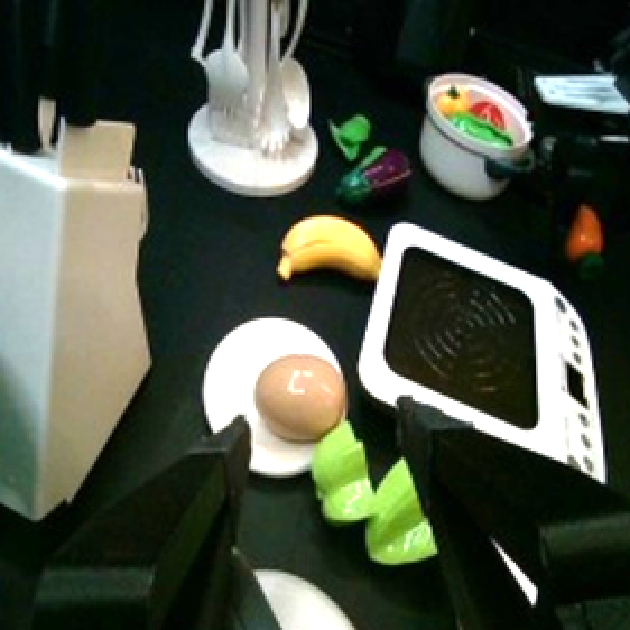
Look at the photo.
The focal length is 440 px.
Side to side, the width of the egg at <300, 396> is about 2.0 inches.
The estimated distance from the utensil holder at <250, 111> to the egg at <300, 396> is 8.8 inches.
